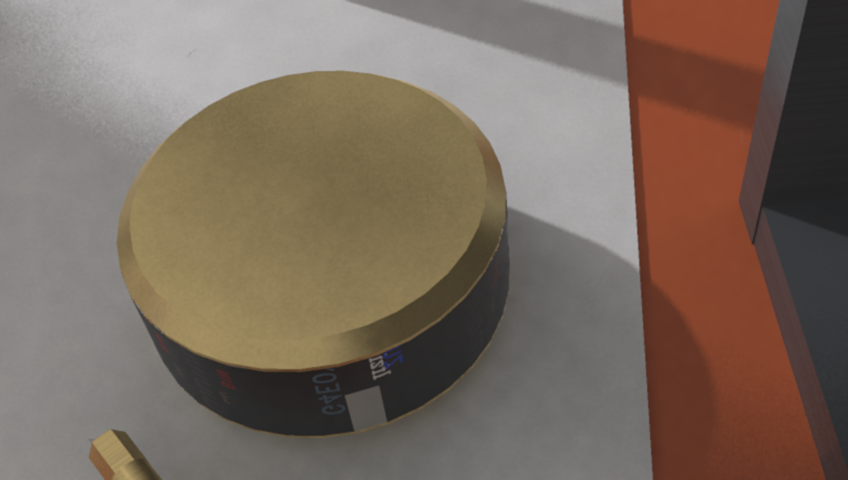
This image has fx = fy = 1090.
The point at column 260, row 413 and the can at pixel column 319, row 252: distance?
3.6 centimetres.

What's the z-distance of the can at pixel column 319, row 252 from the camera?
22.3 centimetres.

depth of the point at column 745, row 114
28.9 centimetres.

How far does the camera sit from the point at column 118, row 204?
28.5 centimetres.

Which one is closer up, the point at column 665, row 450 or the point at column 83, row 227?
The point at column 665, row 450.

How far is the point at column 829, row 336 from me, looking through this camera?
22.7 centimetres.

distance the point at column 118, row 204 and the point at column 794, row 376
17.2 centimetres.

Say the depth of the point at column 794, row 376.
23.7 centimetres.

